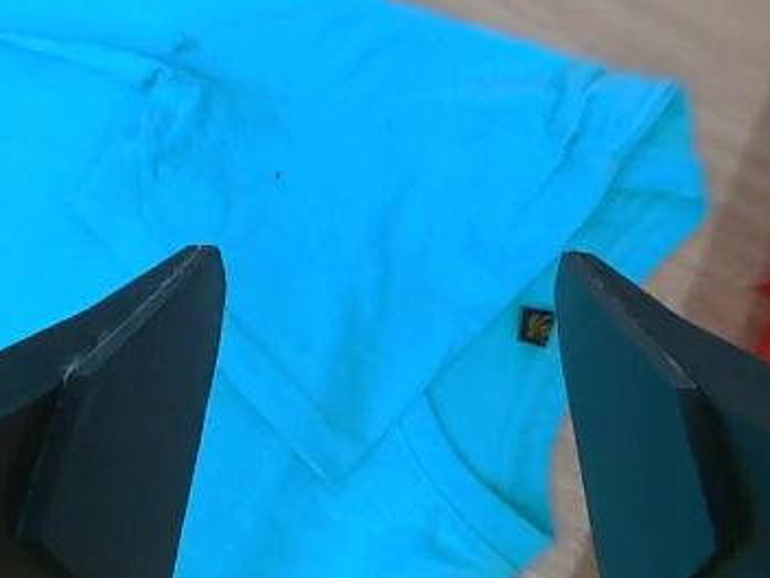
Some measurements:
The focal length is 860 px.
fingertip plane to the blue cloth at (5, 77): 20.7 cm.
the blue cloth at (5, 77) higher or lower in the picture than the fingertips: Higher.
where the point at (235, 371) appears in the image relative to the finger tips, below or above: Below.
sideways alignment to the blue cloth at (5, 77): Left by 18.3 cm.
